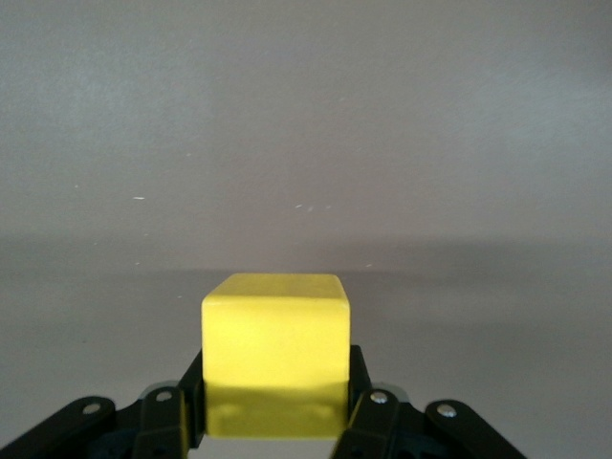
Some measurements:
the spot at pixel (589, 216) depth (from camera):
24.4cm
depth reading for the spot at pixel (187, 322):
24.8cm
estimated 3D distance, the spot at pixel (441, 414) to the spot at pixel (597, 362):
23.0cm
dist the spot at pixel (187, 322) to the spot at pixel (589, 216):
27.8cm
the spot at pixel (131, 301) camera distance:
24.5cm
camera range to the spot at pixel (597, 362):
25.9cm
the spot at pixel (477, 294) depth from viewpoint:
25.0cm
